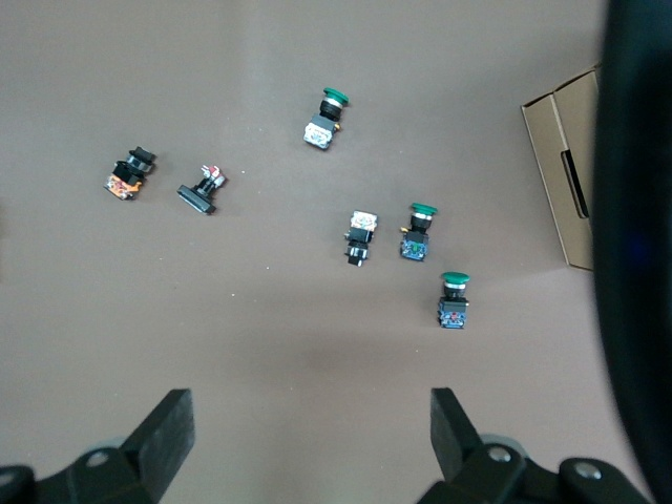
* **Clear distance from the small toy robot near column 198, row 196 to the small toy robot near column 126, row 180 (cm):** 5.5 centimetres
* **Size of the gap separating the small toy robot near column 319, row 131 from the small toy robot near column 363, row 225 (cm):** 9.7 centimetres
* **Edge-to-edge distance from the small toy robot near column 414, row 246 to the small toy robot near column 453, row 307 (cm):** 3.8 centimetres
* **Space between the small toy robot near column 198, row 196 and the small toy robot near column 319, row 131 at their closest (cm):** 12.6 centimetres
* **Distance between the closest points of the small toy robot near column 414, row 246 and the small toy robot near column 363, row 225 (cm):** 3.9 centimetres
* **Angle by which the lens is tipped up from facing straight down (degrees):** 7 degrees
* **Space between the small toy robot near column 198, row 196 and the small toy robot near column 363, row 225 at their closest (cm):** 18.7 centimetres
